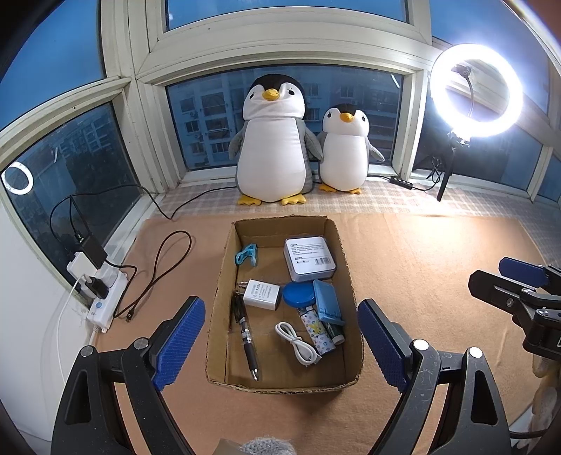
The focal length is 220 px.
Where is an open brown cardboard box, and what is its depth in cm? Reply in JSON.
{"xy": [343, 267], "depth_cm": 29.3}
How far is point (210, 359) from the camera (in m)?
0.208
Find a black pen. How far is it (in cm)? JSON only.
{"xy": [245, 336], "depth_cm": 26.5}
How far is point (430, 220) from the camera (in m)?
0.430
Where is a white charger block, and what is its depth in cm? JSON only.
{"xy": [262, 293], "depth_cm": 30.3}
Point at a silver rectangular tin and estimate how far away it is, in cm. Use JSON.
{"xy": [309, 258], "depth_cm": 32.2}
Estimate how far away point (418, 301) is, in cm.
29.6
